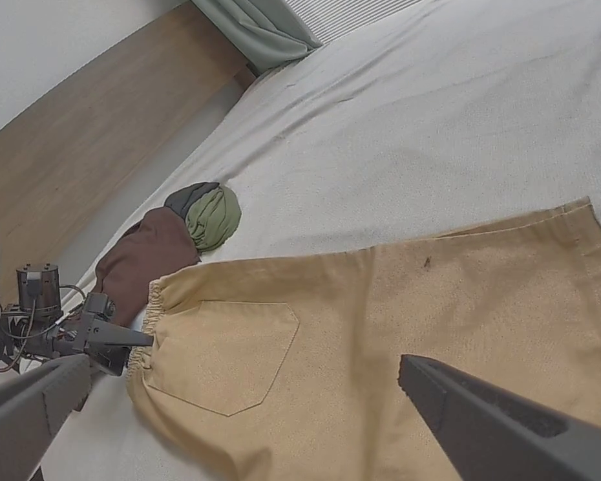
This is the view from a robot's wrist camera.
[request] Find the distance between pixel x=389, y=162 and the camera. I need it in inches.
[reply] 16.7 inches
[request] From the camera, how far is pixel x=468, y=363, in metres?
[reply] 0.214 metres
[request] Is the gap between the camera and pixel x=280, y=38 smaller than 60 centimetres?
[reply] nope
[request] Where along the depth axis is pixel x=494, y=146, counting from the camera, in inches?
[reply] 13.0 inches
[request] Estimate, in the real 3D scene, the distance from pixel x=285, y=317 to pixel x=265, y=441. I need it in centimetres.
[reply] 12.7 centimetres
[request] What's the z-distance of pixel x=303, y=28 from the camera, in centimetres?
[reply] 116.1 centimetres
